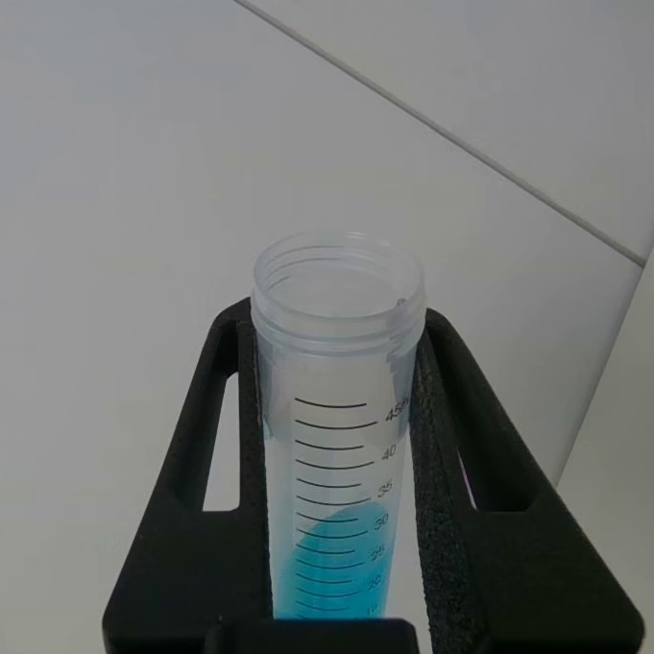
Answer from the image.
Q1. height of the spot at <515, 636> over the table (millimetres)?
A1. around 231 millimeters

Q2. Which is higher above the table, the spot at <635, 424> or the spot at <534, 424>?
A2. the spot at <534, 424>

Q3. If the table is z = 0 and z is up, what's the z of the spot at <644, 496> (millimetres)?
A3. around 0 millimeters

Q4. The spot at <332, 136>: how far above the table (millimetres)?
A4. around 237 millimeters

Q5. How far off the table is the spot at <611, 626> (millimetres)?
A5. around 223 millimeters

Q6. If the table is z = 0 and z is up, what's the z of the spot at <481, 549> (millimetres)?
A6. around 232 millimeters

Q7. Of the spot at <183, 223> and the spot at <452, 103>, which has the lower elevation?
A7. the spot at <452, 103>

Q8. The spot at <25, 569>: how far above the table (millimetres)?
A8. around 284 millimeters

